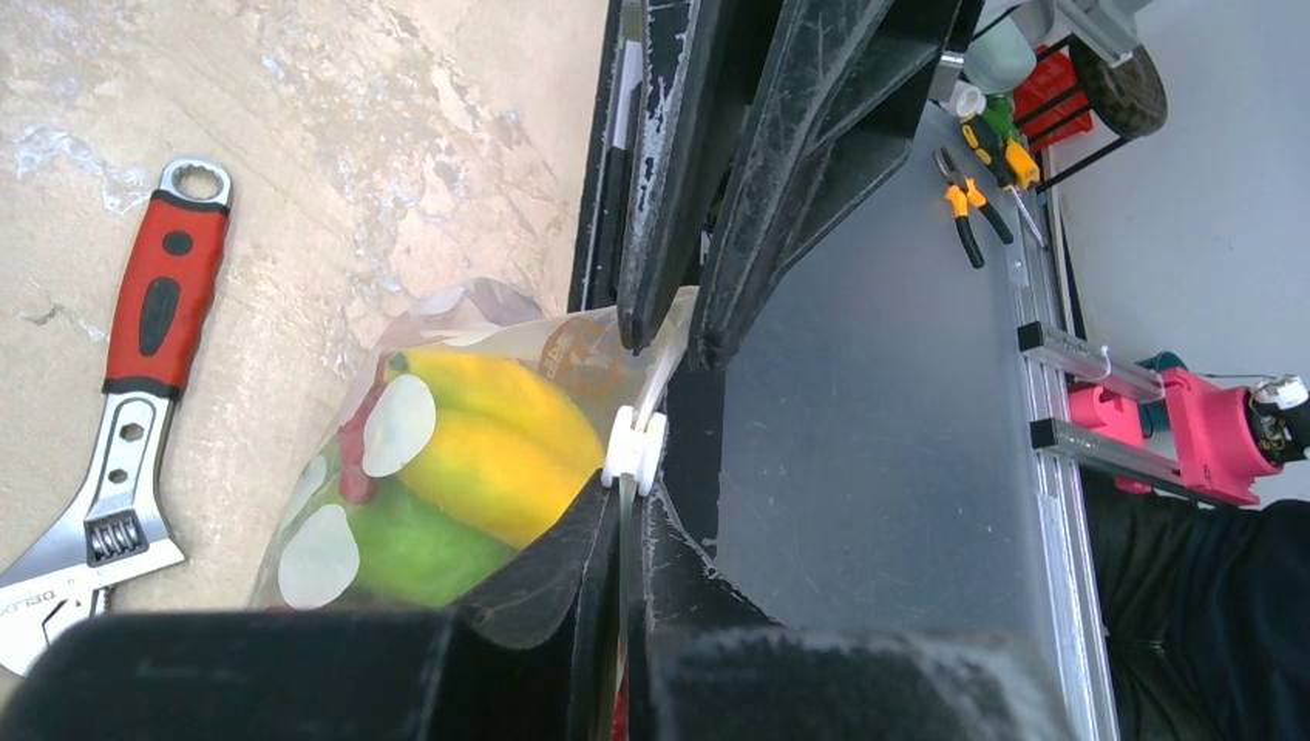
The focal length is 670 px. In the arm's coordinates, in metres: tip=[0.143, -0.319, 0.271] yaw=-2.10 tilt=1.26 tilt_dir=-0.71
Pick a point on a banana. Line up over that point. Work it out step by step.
Banana: pixel (484, 471)
Going straight down, the gripper lands at: (414, 570)
Error right in the image ≈ -0.014 m (as if seen from straight overhead; perspective puts the point's pixel right of the landing spot)
Error up in the image ≈ 0.016 m
Image right, in the arm's axes = (cos(yaw), sin(yaw)) = (cos(-2.10), sin(-2.10)) = (-0.505, -0.863)
Image up, in the arm's axes = (-sin(yaw), cos(yaw)) = (0.863, -0.505)
Move = error right * image right + error up * image up = -0.014 * (-0.505, -0.863) + 0.016 * (0.863, -0.505) = (0.021, 0.004) m
New position = tip + move = (0.143, -0.319) + (0.021, 0.004) = (0.164, -0.315) m
Length of the move = sqrt(0.021^2 + 0.004^2) = 0.021 m
Lined up to begin with (within 0.02 m)? 0.021 >= 0.02, so no
